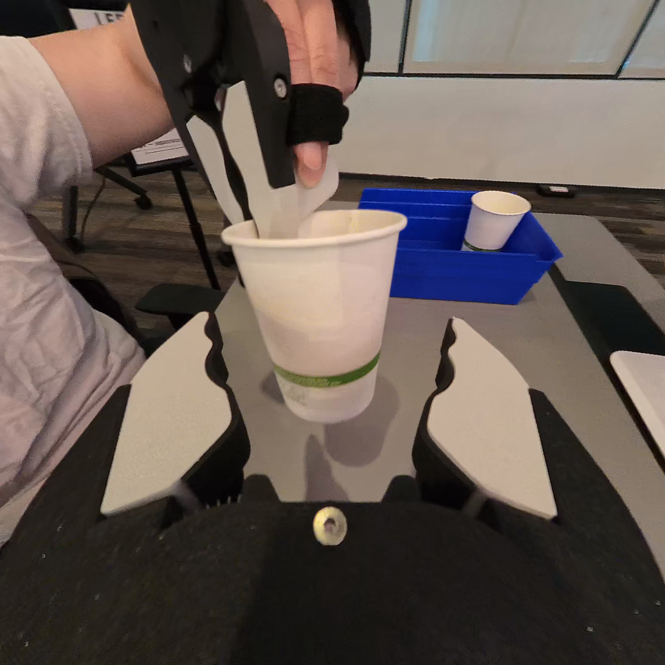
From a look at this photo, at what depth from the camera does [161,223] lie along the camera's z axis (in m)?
2.163

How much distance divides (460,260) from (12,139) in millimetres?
512

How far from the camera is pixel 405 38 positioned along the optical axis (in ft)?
6.699

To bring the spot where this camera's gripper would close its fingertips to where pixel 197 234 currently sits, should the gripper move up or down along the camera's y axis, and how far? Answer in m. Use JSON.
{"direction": "up", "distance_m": 0.310}

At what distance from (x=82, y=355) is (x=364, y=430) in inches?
15.44

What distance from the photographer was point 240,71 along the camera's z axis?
0.364 feet

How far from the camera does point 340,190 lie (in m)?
2.564

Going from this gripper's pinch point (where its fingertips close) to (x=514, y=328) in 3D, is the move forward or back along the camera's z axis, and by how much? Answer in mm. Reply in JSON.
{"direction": "forward", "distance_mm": 288}

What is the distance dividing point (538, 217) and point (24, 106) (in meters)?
0.871

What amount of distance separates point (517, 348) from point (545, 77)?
286.9 centimetres

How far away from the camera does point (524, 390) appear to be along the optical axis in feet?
0.273

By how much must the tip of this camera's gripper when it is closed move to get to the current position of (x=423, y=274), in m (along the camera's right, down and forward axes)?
(0.142, -0.080, 0.289)

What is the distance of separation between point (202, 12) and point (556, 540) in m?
0.190

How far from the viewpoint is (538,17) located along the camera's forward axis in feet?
6.198

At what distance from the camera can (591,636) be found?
40 mm

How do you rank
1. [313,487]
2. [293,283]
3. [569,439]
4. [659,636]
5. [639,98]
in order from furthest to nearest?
1. [639,98]
2. [313,487]
3. [293,283]
4. [569,439]
5. [659,636]

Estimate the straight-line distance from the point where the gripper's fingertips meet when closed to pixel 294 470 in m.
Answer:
0.226

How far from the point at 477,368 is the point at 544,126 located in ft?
10.442

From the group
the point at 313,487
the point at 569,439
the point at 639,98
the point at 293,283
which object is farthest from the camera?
the point at 639,98

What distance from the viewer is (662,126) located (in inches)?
84.23

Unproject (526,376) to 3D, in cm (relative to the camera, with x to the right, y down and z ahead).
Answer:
(26.0, 5.9, 37.4)

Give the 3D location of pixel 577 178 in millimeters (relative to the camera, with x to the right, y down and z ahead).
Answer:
(2159, -1354, 2458)

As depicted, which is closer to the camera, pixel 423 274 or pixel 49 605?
pixel 49 605

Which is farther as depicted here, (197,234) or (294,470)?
(197,234)

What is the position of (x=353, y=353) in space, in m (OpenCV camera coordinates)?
(0.011, 0.011, 0.144)

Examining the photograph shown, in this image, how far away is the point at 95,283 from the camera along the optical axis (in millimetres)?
604

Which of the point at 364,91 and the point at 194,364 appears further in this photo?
the point at 364,91
